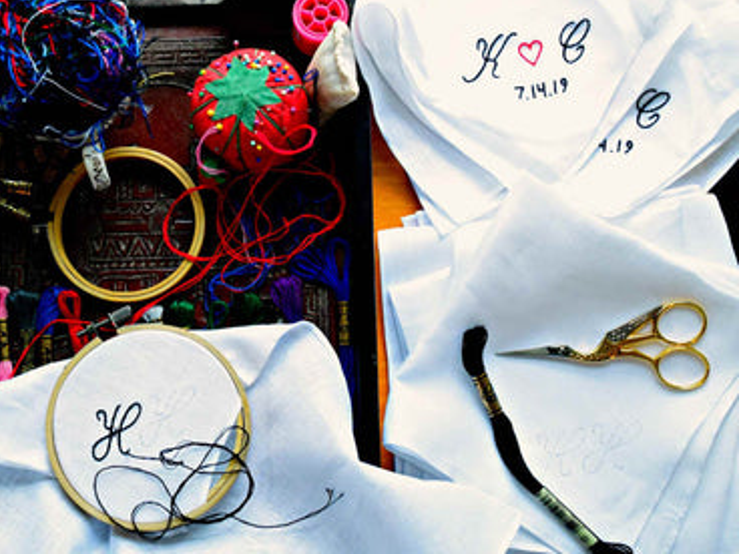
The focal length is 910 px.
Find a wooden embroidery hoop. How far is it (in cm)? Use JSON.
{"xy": [81, 372], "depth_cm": 45.4}
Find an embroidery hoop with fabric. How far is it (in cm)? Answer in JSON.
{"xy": [147, 428], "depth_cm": 44.6}
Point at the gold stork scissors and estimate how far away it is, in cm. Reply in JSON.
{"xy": [643, 338], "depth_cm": 47.8}
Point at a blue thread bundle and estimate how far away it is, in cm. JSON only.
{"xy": [49, 51], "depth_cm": 42.7}
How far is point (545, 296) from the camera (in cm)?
47.9
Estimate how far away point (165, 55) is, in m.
0.522
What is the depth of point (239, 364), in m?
0.465
